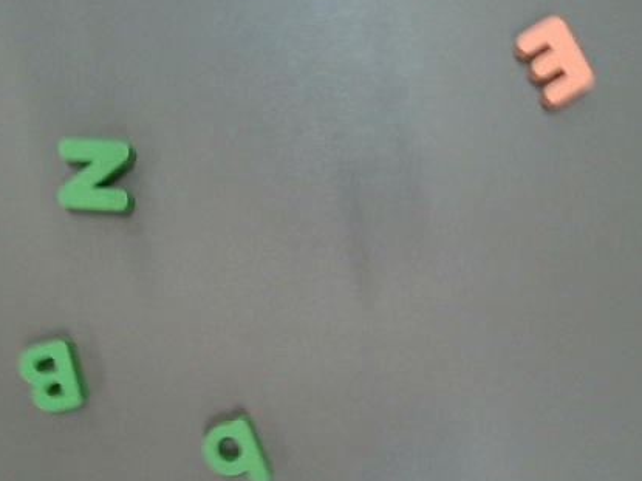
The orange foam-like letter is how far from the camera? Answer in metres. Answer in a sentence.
The z-distance from the camera to the orange foam-like letter is 0.245 metres.
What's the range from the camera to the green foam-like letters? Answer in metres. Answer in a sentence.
The z-distance from the camera to the green foam-like letters is 0.279 metres.
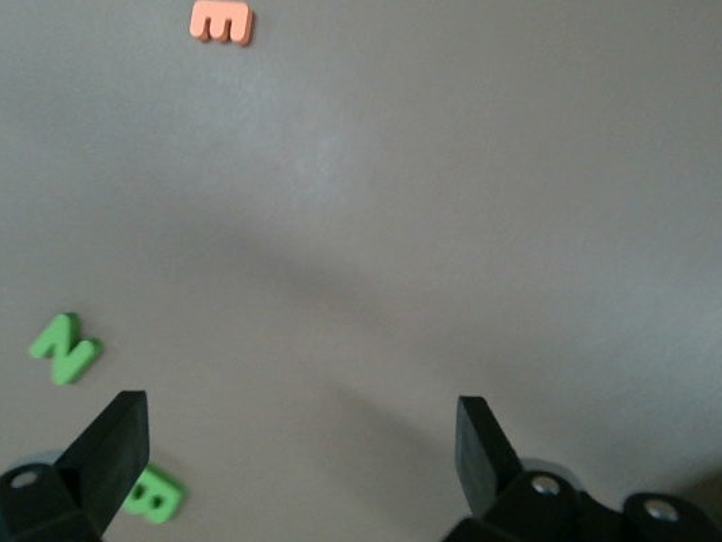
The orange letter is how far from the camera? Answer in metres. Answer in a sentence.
The z-distance from the camera to the orange letter is 0.278 metres.
